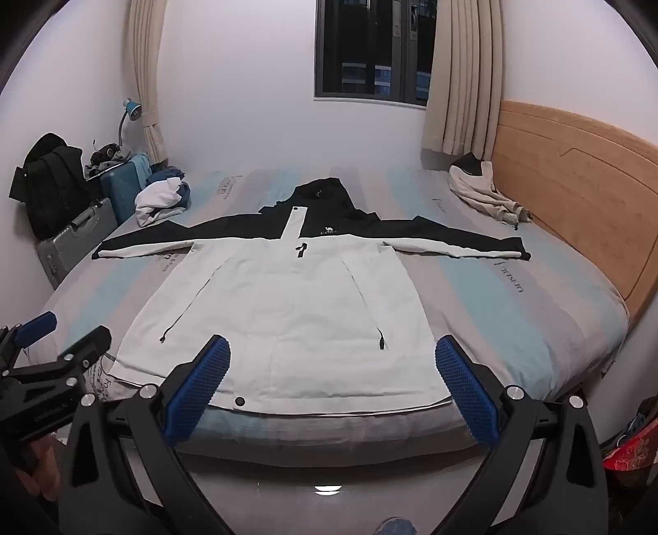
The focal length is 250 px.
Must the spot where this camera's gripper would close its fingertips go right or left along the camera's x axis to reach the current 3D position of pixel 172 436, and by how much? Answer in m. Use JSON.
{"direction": "left", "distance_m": 0.052}

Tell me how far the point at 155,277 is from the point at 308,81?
1.173 meters

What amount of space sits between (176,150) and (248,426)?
152.1 centimetres

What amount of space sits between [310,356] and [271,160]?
1225 mm

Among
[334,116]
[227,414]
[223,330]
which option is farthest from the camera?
[334,116]

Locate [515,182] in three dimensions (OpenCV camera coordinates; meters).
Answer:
(0.936, -0.450, 1.037)

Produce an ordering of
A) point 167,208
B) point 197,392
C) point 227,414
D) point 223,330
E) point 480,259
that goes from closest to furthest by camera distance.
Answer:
point 197,392 < point 227,414 < point 223,330 < point 480,259 < point 167,208

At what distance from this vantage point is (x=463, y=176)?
111.3cm

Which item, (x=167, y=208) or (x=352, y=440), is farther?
(x=167, y=208)

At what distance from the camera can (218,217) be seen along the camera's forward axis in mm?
810

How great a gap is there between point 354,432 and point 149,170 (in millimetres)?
1536

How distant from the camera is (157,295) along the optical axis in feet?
1.457

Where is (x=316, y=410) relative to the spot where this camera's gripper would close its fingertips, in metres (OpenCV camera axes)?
(-0.028, 0.160, 0.181)

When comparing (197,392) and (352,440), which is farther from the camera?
(352,440)

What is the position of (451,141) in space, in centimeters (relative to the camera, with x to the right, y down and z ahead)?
(62.4, -68.3, 115.4)

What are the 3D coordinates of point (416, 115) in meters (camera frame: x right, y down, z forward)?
(0.447, -0.855, 1.188)

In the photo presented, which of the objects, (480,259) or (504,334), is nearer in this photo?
(504,334)

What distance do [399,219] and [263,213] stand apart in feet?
1.527

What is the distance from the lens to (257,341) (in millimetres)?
396

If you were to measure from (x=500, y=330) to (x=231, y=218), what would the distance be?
0.838m

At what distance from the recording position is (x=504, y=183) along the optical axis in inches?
44.59

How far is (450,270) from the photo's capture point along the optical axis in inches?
23.44

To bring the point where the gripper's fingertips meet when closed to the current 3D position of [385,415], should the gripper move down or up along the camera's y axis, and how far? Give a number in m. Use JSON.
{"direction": "down", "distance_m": 0.173}

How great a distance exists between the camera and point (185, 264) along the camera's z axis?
55.9 cm

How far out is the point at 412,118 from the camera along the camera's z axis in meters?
1.202

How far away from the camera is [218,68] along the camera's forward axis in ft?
3.095

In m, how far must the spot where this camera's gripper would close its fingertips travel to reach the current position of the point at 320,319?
0.324
